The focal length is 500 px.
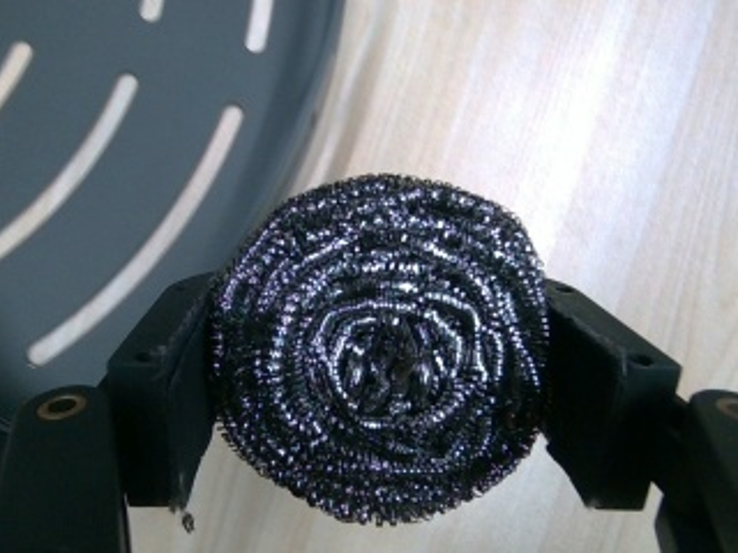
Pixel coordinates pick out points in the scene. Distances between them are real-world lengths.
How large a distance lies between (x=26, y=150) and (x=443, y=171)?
152mm

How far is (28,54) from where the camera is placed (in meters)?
0.171

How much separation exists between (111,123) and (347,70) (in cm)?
8.8

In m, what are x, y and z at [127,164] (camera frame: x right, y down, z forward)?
(-0.087, -0.041, 0.174)

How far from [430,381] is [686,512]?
1.43 inches

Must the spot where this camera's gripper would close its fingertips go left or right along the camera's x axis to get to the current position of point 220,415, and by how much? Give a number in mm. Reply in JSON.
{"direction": "left", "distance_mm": 24}

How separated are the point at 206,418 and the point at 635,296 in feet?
0.556

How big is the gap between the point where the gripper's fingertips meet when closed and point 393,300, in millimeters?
36

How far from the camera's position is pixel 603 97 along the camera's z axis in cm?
19.7

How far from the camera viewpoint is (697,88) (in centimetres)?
20.3

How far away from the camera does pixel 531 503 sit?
0.189 m

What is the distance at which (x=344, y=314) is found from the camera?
0.078m

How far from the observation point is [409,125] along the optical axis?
0.187 metres

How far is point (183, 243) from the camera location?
6.89 inches

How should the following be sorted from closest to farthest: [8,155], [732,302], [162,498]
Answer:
[162,498] < [8,155] < [732,302]

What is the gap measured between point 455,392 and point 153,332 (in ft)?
0.157

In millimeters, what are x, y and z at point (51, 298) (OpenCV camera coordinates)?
(-114, 8, 169)

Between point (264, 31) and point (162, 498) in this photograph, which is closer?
point (162, 498)

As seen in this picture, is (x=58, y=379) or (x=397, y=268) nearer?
(x=397, y=268)

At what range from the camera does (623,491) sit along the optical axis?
0.252ft

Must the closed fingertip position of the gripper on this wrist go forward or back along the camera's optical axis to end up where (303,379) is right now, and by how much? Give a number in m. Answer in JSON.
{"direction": "back", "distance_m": 0.035}

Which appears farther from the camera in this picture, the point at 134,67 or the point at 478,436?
the point at 134,67

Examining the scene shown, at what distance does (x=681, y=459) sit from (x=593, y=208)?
0.461ft

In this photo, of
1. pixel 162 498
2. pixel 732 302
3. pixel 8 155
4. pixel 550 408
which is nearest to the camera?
pixel 162 498

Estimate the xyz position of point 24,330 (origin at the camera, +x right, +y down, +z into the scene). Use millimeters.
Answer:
(-124, 19, 168)

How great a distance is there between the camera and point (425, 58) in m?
0.188

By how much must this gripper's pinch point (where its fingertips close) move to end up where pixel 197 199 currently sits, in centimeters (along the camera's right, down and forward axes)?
(-6.1, -3.5, 6.2)
